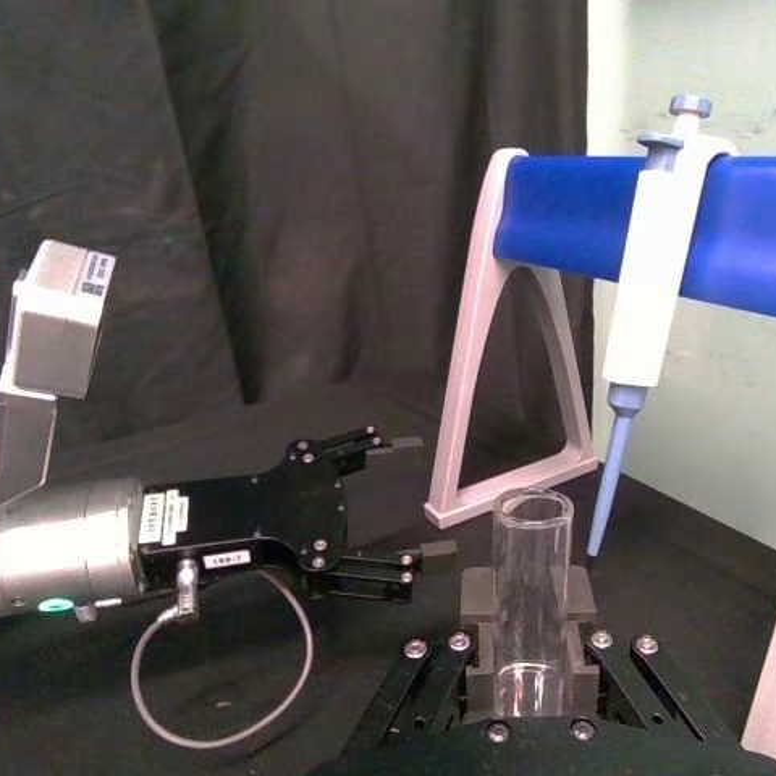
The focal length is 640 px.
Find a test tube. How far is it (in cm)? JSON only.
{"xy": [526, 678], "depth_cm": 14.3}
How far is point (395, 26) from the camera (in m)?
0.697
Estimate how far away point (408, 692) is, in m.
0.125
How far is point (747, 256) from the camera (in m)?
0.291
